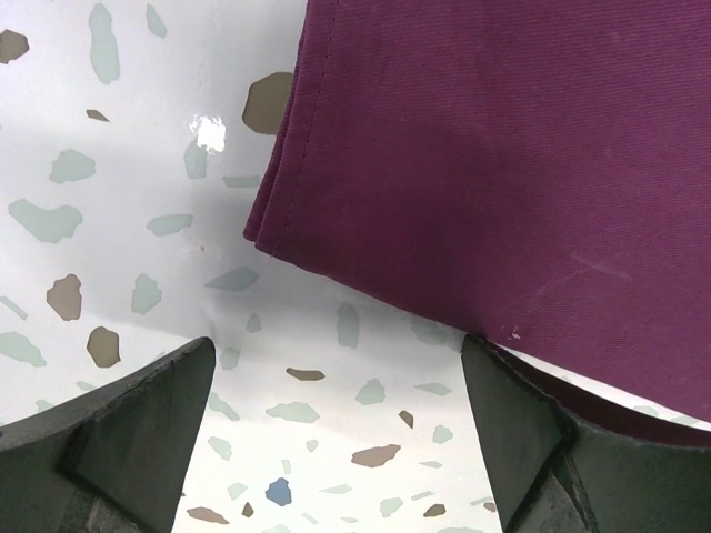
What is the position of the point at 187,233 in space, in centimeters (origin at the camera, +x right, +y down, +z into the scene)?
(-5.4, -1.1, 13.4)

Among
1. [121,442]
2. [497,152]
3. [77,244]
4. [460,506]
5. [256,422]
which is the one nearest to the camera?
[121,442]

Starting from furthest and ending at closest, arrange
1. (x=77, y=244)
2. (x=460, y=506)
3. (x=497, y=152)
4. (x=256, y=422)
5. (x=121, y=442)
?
(x=460, y=506)
(x=256, y=422)
(x=77, y=244)
(x=497, y=152)
(x=121, y=442)

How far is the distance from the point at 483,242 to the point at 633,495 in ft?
0.26

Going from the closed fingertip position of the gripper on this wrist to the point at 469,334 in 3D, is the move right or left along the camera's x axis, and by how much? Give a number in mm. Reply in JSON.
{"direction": "right", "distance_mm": 44}

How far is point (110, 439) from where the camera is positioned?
0.09 meters

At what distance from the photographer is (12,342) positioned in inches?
6.26

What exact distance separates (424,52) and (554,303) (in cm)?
8.6

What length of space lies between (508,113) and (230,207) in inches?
3.20

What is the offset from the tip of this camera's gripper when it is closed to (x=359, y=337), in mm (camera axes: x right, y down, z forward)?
(7, -1, 3)

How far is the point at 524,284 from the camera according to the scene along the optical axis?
13.5 centimetres

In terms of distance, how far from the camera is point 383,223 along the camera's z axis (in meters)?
0.12

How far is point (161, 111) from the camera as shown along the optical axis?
0.12 meters

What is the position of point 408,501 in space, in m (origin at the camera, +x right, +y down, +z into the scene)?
(0.021, 0.107, 0.199)

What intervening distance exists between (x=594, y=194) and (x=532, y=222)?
18mm

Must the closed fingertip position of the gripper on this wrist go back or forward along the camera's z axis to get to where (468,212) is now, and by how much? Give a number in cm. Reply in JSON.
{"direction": "back", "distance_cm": 2.5}

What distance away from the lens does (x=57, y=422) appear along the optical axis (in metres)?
0.08

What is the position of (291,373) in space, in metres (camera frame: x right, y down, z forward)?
(-0.027, 0.039, 0.162)

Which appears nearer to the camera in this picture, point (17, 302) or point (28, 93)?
point (28, 93)

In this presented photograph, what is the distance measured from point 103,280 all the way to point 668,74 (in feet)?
0.57

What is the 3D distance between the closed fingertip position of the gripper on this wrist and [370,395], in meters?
0.03

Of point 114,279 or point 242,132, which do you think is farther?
point 114,279

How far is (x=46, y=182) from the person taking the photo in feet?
0.42

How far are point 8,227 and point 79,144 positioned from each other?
0.04m

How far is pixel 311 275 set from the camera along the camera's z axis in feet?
0.46

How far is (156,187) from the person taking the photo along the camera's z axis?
0.13m

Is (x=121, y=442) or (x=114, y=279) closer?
(x=121, y=442)
